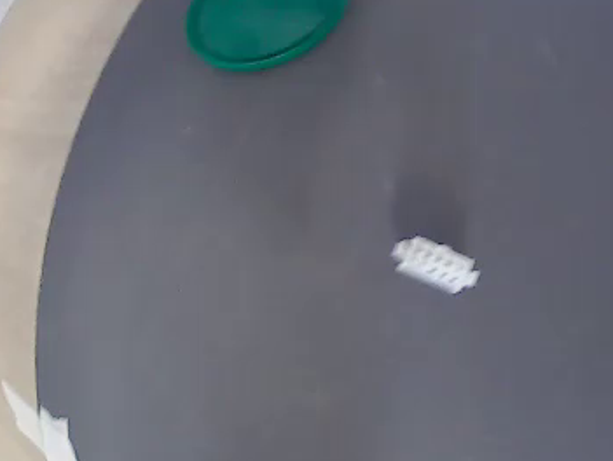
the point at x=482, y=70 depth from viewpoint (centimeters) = 20.1
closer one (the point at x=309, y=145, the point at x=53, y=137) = point at x=309, y=145
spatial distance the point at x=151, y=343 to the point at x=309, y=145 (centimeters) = 11.3
